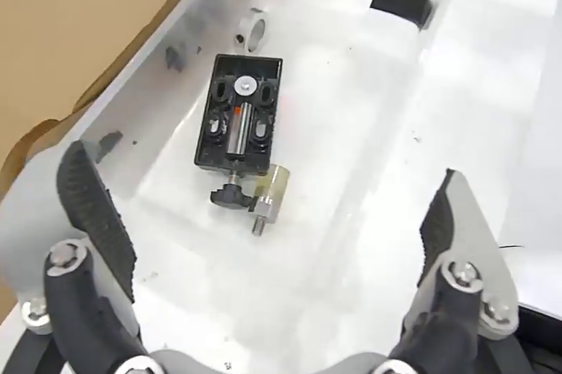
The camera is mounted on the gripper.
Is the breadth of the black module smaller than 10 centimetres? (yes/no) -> Yes
